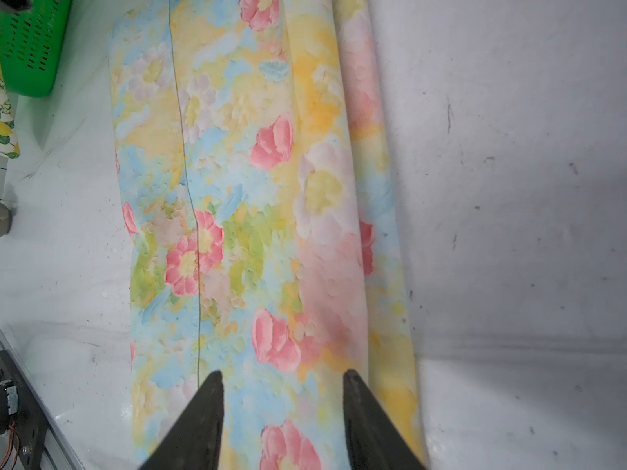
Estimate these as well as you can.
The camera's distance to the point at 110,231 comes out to 0.262 meters.
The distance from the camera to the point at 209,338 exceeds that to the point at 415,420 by 0.039 meters.
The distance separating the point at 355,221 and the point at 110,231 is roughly 0.277 meters.
